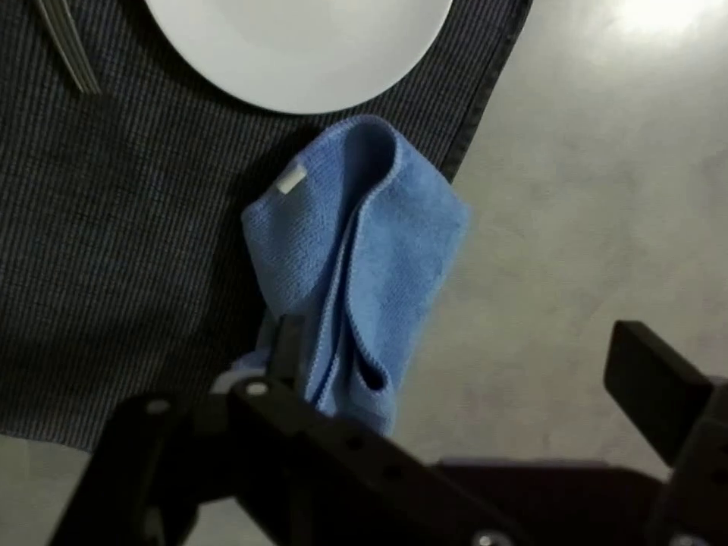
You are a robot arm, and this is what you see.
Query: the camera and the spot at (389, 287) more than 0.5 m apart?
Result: No.
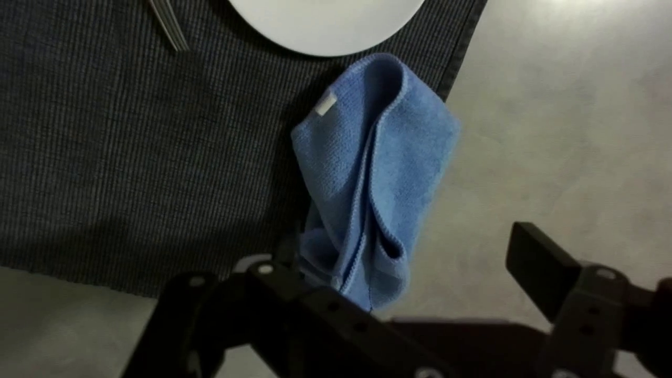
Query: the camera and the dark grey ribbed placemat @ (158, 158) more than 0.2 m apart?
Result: Yes.
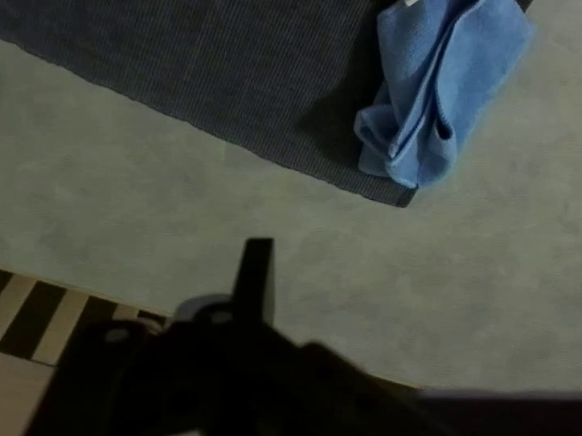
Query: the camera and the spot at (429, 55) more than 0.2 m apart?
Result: Yes.
